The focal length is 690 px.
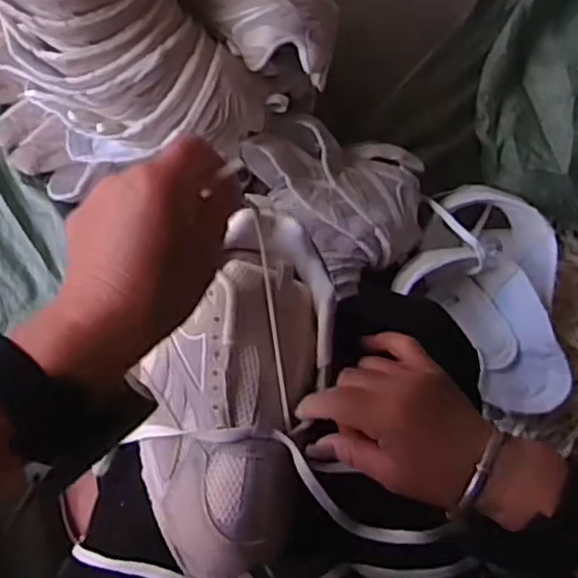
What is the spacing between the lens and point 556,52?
3.322ft

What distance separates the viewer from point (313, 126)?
0.79m

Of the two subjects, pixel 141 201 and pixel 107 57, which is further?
pixel 107 57

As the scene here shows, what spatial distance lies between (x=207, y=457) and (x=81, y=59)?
0.43m

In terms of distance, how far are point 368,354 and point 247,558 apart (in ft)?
0.51

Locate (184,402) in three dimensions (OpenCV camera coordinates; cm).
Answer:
(-7.0, 7.6, 46.1)

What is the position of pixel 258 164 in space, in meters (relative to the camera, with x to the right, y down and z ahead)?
(-0.036, -0.146, 0.812)

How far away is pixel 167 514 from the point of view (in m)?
0.46

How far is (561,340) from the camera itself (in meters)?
0.85

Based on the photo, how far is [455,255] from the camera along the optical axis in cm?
82.2

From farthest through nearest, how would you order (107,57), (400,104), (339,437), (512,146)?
(400,104)
(512,146)
(107,57)
(339,437)

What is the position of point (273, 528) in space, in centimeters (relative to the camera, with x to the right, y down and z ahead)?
(-1.1, 16.3, 47.1)

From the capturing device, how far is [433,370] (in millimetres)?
445

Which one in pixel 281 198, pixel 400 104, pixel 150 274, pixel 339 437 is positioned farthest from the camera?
pixel 400 104

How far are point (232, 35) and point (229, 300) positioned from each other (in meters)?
0.41

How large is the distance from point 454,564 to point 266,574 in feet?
0.42

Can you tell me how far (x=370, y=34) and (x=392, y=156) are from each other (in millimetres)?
377

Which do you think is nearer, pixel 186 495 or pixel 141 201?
pixel 141 201

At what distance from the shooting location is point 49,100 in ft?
2.50

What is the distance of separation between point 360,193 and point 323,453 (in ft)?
1.40

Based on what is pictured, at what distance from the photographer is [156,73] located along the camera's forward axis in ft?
2.26

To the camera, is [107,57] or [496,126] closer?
[107,57]

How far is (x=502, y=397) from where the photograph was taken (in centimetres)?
81.6
